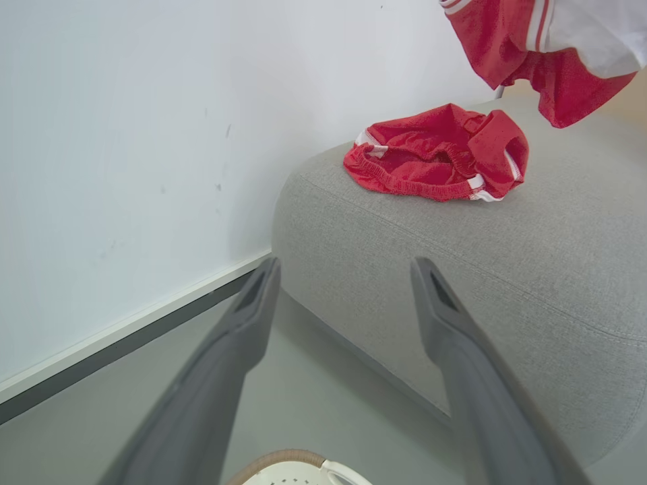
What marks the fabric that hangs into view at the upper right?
It has contrasting stripes running along its red and white sections.
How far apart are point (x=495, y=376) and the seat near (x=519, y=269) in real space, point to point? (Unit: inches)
12.8 in.
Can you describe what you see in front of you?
A rounded grey upholstered piece of furniture stands on a grey floor beside a white wall. A crumpled red and white garment lies on top of it, and another red and white piece of fabric hangs into view at the upper right. Part of a light-coloured basket-like container with a brown section on its rim shows at the bottom, between two grey gripper fingers.
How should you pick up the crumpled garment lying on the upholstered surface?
Pinch a raised fold and lift.
